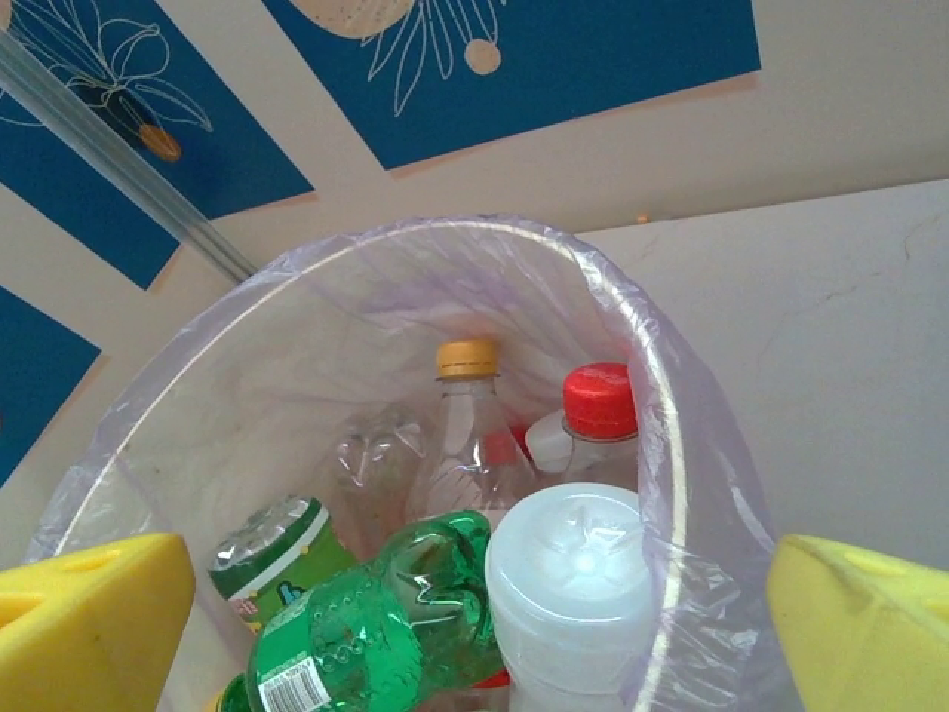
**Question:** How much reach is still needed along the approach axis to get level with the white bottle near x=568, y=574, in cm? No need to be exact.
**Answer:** 4 cm

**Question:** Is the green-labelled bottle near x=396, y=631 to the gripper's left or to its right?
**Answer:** left

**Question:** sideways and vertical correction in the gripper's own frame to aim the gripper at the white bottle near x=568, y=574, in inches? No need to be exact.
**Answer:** right 1 in; down 2 in

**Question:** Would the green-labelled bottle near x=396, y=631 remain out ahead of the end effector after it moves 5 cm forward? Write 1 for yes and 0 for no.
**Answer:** 1

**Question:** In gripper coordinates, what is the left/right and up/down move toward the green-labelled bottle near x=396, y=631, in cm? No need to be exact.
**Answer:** left 3 cm; down 11 cm

